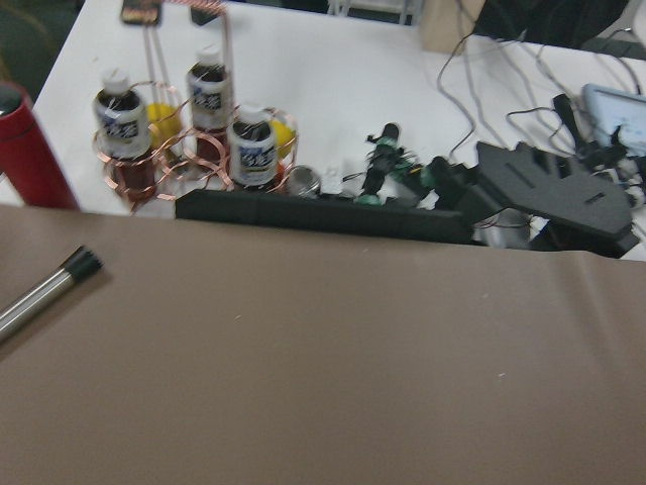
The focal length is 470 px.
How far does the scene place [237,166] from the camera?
562 mm

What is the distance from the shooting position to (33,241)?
484 mm

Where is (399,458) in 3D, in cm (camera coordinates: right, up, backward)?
(7.2, -20.3, -44.9)

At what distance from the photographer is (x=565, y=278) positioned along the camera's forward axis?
575 mm

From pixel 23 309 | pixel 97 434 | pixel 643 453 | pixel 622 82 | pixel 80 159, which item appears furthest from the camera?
pixel 622 82

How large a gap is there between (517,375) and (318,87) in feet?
1.834

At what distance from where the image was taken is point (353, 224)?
546 millimetres

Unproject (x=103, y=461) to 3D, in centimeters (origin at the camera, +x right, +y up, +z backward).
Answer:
(-19.1, -18.8, -40.7)

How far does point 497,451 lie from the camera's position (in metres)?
0.467

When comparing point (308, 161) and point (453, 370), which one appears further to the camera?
point (308, 161)

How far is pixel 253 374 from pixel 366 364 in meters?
0.116

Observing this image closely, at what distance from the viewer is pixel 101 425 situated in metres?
0.419

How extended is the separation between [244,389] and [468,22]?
0.775 meters

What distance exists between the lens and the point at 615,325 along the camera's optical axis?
555 mm

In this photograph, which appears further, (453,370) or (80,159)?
(80,159)

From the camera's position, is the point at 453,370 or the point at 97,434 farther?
the point at 453,370

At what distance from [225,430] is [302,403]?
7.5 centimetres

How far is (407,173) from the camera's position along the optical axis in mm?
657

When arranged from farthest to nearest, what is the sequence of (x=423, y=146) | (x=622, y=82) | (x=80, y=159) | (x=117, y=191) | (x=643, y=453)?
1. (x=622, y=82)
2. (x=423, y=146)
3. (x=80, y=159)
4. (x=117, y=191)
5. (x=643, y=453)

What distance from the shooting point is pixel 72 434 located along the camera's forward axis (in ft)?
1.351

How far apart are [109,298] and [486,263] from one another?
42.3cm

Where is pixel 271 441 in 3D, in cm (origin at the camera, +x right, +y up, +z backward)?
(-4.9, -18.2, -43.7)

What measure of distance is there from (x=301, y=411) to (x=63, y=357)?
230mm
